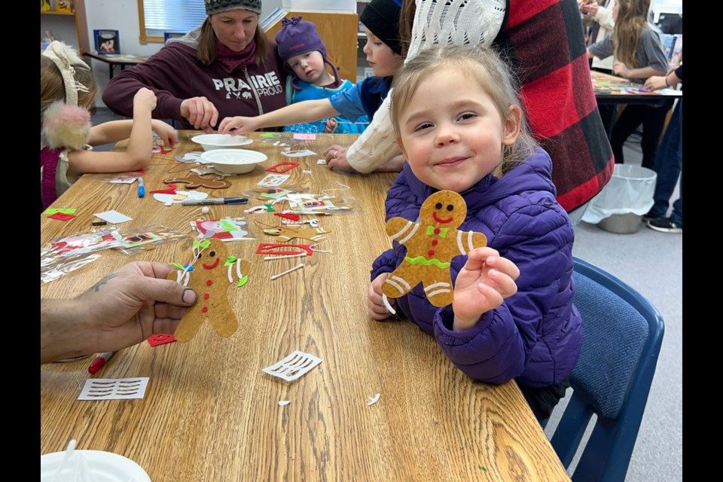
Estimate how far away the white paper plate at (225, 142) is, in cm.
216.6
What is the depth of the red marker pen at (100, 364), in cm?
87.1
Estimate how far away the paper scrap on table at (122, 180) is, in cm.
176.5
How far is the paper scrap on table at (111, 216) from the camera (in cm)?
147.0
